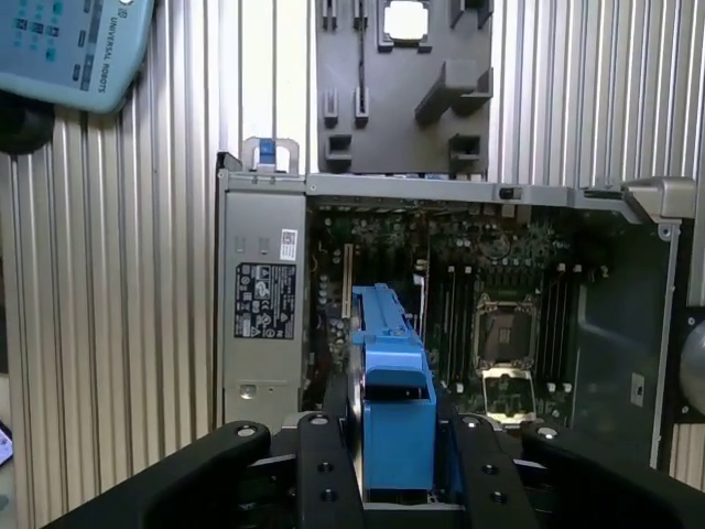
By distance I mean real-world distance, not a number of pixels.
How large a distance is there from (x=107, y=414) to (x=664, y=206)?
0.64 meters

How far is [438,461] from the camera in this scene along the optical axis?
0.13 m

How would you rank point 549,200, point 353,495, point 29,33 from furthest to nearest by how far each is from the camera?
point 29,33
point 549,200
point 353,495

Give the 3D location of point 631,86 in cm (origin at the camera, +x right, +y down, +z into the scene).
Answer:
(34.8, -22.9, 53.9)

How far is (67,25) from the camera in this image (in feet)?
1.53

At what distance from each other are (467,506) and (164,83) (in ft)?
1.81

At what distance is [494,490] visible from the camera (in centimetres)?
8.7

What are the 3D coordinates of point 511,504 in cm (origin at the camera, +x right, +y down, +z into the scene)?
(3.0, 4.5, 8.3)

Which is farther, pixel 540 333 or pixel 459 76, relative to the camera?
pixel 540 333

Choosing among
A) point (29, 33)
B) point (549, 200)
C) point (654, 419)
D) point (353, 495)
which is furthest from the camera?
point (29, 33)

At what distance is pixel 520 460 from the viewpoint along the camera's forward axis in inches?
4.44

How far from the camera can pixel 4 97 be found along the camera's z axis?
0.48 metres

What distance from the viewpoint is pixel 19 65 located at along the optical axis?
0.47 meters

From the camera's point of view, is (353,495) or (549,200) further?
(549,200)

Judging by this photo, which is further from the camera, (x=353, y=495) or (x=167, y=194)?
(x=167, y=194)

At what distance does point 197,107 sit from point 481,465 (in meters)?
0.52

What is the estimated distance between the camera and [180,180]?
51.5 cm

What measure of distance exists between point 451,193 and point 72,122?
17.58 inches

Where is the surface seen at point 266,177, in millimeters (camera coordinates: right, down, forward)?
(-72, -75, 356)

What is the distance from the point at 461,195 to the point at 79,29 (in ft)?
1.46

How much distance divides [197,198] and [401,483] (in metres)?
0.46

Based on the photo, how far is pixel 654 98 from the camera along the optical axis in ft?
1.78

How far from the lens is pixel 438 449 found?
5.04 inches
